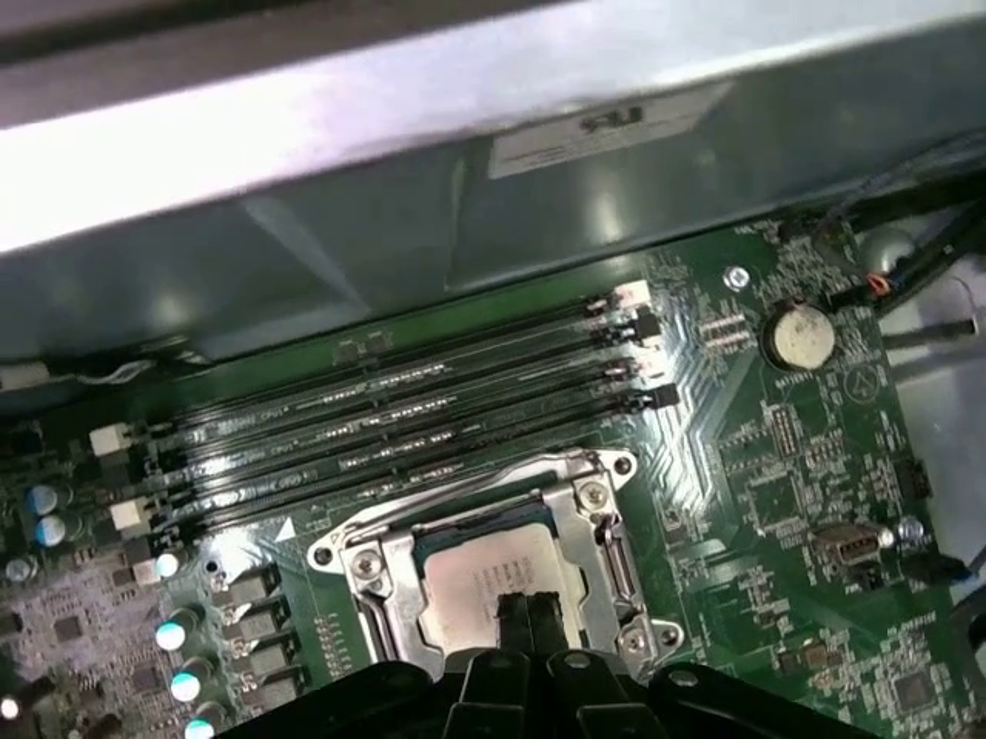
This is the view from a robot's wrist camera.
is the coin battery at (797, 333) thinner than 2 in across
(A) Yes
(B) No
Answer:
(A) Yes
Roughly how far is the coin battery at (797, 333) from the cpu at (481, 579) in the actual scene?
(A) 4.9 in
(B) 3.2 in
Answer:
(A) 4.9 in
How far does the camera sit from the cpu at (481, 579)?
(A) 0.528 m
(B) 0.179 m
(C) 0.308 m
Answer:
(B) 0.179 m
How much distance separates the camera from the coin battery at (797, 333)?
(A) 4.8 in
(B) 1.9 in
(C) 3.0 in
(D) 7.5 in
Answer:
(D) 7.5 in
